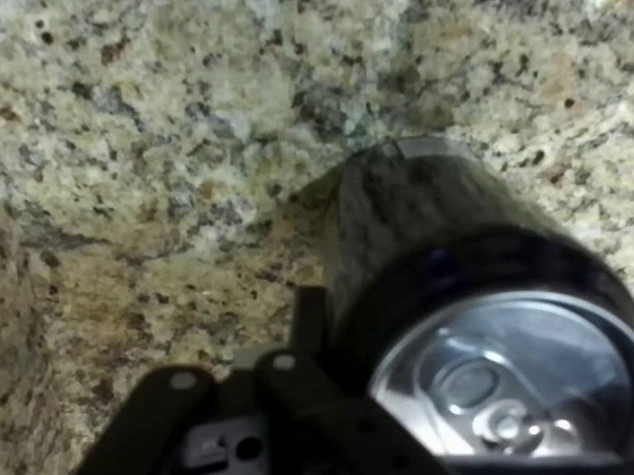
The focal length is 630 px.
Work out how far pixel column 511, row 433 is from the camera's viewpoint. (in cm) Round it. Approximately 12 centimetres
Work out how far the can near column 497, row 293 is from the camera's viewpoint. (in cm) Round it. Approximately 11 centimetres
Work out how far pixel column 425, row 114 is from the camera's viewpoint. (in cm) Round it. Approximately 21 centimetres
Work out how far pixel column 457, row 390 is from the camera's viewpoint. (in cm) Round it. Approximately 12 centimetres
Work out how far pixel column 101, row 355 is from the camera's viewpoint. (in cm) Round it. Approximately 24 centimetres
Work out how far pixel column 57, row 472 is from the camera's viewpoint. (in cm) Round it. Approximately 24 centimetres
